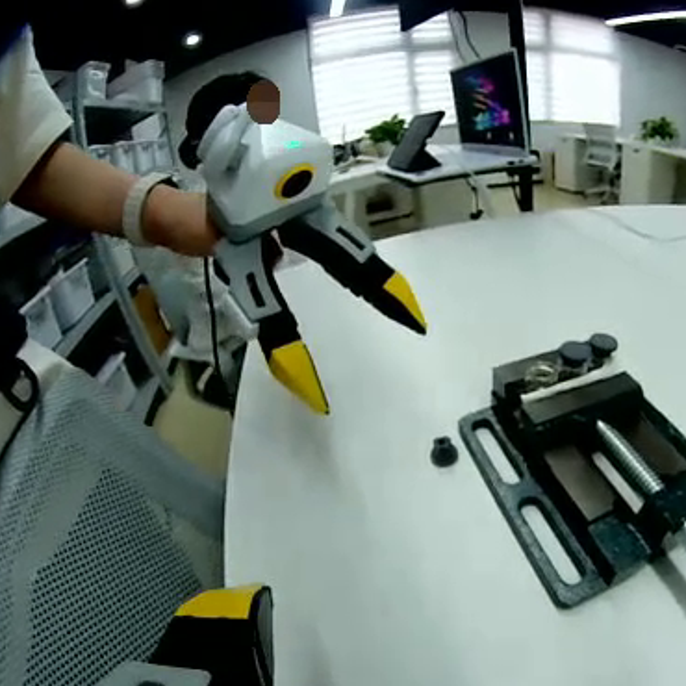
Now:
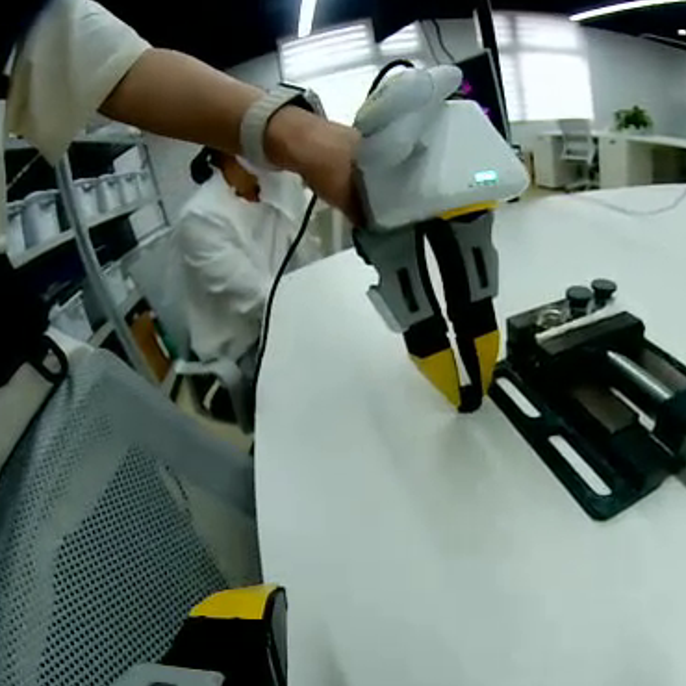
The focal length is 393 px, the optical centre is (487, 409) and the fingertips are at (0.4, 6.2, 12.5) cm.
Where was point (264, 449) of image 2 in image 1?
[235, 483]
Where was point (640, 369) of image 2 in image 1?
[630, 448]
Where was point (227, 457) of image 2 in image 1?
[199, 485]
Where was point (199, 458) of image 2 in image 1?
[171, 486]
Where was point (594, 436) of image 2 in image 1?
[570, 517]
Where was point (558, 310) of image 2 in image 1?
[550, 367]
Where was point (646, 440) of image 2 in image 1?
[624, 532]
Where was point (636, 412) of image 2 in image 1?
[619, 493]
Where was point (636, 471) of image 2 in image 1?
[609, 563]
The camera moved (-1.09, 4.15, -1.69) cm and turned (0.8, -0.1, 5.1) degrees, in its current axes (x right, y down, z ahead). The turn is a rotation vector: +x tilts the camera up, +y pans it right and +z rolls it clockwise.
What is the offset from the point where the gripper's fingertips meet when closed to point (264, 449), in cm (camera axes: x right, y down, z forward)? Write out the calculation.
Same point in image 1: (235, 483)
Lens distortion: too large to triangulate
Depth: about 27.0 cm
Right of the camera: about -17.4 cm
Down from the camera: about 3.1 cm
Offset = (right, down, depth) - fingertips = (-17.4, 3.1, 27.0) - (0.4, 6.2, 12.5) = (-17.8, -3.1, 14.5) cm
Would the fingertips close on that exact spot? no
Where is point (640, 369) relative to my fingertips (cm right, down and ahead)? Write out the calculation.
Same point in image 1: (630, 448)
Lens distortion: small
Corrected for the turn = (630, 448) rotated by (-0.8, 0.1, -5.1) degrees = (634, 441)
Disparity in y = 441 - 369 = 72 px
Pixels from centre = 441 - 409 = 32 px
Depth = (focal length * move down - pixels from centre * move ahead) / disparity = (393 * 4.15 - 32 * (-1.69)) / 72 = (1630.95 - (-54.08)) / 72 = 1685.03 / 72 = 23.4 cm
Right of the camera: about 9.6 cm
Down from the camera: about -2.5 cm
Offset = (right, down, depth) - fingertips = (9.6, -2.5, 23.4) - (0.4, 6.2, 12.5) = (9.2, -8.7, 10.9) cm
Would the fingertips close on that exact spot? no
